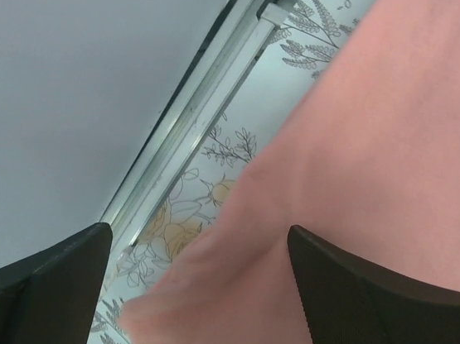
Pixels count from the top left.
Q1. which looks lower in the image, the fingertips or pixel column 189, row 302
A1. pixel column 189, row 302

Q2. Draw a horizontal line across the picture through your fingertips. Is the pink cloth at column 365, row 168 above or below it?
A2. above

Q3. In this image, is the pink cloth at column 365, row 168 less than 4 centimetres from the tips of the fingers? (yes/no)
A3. no

